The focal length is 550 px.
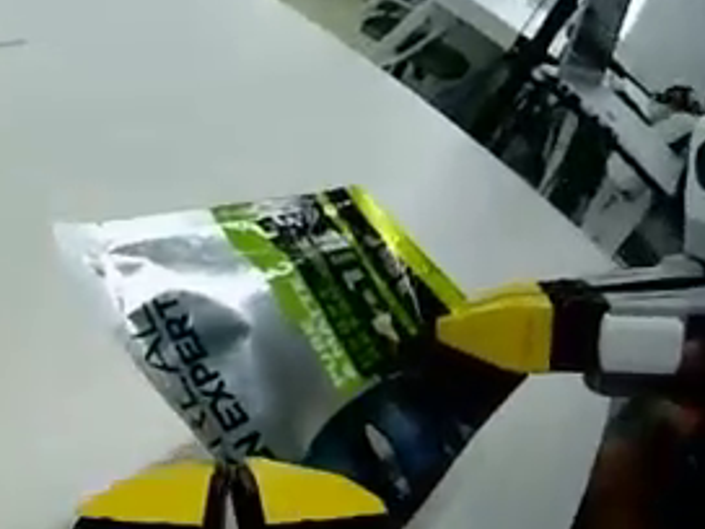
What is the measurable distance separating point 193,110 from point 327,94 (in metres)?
0.182

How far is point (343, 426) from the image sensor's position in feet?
0.543

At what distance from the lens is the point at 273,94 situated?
0.507 m

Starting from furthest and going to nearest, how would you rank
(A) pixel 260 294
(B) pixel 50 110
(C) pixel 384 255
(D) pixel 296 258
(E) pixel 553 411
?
(E) pixel 553 411, (B) pixel 50 110, (C) pixel 384 255, (D) pixel 296 258, (A) pixel 260 294

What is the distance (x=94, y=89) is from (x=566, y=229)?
529mm

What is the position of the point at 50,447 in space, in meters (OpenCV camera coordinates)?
(-0.123, 0.080, 0.196)

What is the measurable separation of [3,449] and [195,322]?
12.3 cm

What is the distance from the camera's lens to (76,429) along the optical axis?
20.9 cm

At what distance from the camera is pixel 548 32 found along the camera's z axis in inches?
32.00

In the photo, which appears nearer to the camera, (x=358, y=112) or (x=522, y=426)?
(x=522, y=426)

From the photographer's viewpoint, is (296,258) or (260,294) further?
(296,258)

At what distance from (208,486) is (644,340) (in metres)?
0.151

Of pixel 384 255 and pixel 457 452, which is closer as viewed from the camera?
pixel 457 452

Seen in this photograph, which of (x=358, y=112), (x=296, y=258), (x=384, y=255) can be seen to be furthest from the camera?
(x=358, y=112)

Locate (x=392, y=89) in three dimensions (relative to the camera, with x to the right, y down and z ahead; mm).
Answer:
(56, -218, 668)

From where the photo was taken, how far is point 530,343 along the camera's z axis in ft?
0.634

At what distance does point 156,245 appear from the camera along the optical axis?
5.93 inches

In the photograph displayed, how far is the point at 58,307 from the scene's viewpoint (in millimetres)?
243

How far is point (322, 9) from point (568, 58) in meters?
3.072

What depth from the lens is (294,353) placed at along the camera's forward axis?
16.3cm

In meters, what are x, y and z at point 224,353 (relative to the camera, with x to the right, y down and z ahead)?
(-0.035, 0.025, 0.147)

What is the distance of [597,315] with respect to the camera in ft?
0.601

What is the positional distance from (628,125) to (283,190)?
0.652 m
